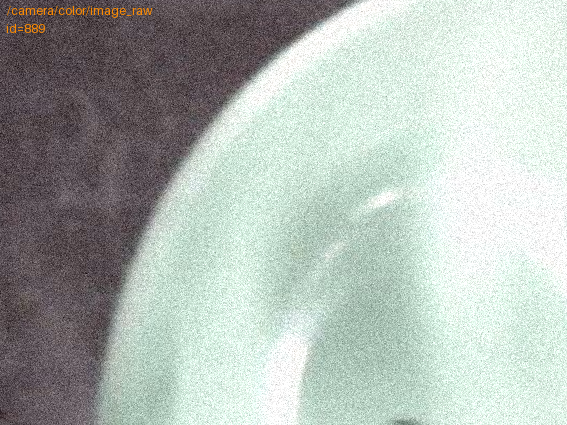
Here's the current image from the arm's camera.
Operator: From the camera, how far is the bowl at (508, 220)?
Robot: Approximately 19.5 cm
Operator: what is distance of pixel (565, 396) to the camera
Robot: Approximately 19.6 cm
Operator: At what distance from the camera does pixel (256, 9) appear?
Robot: Approximately 20.0 cm
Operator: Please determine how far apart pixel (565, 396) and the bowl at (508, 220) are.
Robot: Approximately 3.7 cm
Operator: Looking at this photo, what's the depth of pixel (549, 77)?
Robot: Approximately 17.4 cm
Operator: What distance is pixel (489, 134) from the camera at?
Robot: Approximately 18.5 cm
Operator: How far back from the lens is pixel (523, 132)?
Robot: Approximately 18.5 cm
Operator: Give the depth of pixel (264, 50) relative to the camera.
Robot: Approximately 19.9 cm
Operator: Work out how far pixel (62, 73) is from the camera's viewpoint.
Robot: Approximately 18.7 cm
